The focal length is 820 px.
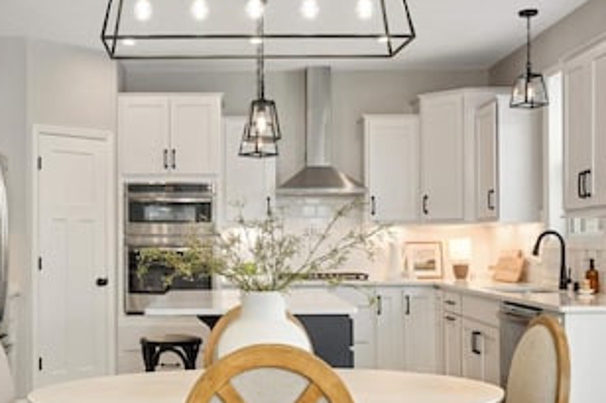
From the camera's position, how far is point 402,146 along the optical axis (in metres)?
7.02

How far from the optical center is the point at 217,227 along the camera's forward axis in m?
6.54

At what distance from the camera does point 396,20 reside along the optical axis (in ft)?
18.8

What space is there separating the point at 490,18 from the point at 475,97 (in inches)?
36.7

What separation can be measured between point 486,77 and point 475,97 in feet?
2.84

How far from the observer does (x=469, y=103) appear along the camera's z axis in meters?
6.56

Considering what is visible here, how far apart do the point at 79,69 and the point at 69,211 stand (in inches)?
42.4

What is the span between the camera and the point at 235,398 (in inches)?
73.5

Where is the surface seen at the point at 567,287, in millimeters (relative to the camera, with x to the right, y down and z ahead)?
(1698, 566, 5462)

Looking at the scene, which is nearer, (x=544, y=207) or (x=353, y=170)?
(x=544, y=207)

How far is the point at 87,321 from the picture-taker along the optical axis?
6045mm

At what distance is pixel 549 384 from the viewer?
2426 millimetres

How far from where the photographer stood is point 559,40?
577 centimetres

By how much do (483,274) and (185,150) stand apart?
8.97ft

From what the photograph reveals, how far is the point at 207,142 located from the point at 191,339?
1970 mm

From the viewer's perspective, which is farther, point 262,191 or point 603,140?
point 262,191

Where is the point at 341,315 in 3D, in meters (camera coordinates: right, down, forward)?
(0.19, 0.58, 4.20)

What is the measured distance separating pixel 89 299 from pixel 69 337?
0.32m

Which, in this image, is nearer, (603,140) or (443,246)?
(603,140)

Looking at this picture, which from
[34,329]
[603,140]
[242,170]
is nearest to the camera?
[603,140]

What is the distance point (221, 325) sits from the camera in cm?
291

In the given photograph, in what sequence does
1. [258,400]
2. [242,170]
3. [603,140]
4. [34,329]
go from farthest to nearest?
[242,170], [34,329], [603,140], [258,400]

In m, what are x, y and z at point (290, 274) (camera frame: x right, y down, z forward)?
(-0.04, 0.23, 2.60)
